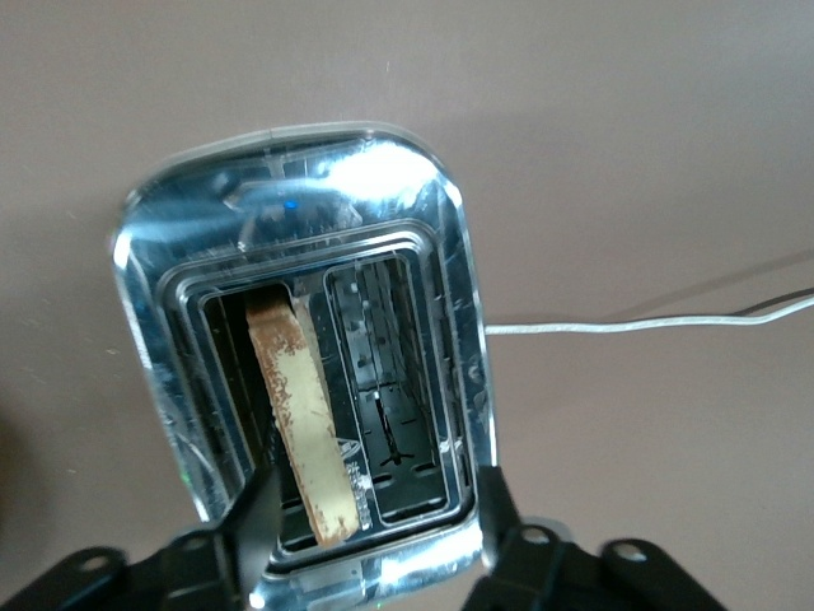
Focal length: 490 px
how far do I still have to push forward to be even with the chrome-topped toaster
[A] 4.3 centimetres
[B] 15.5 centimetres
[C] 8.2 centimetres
[A]
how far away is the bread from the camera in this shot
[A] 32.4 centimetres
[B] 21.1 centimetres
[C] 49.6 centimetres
[B]
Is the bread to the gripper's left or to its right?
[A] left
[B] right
[A]
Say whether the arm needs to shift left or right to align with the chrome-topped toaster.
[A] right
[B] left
[B]
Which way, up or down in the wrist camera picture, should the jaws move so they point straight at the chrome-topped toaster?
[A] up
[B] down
[A]
